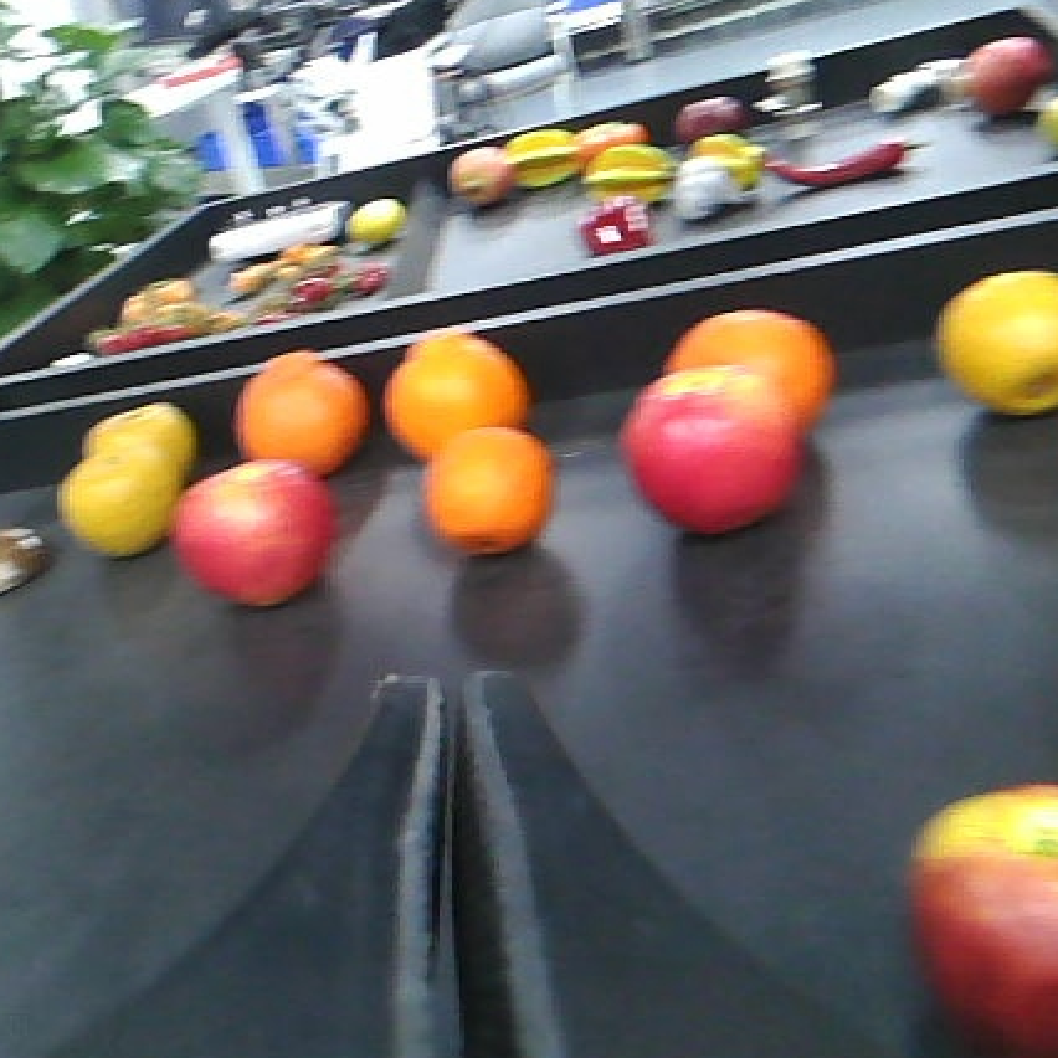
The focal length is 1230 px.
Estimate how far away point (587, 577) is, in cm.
70.4
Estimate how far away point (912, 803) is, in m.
0.476
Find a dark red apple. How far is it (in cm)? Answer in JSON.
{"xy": [252, 525], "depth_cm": 73.9}
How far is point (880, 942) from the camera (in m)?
0.423
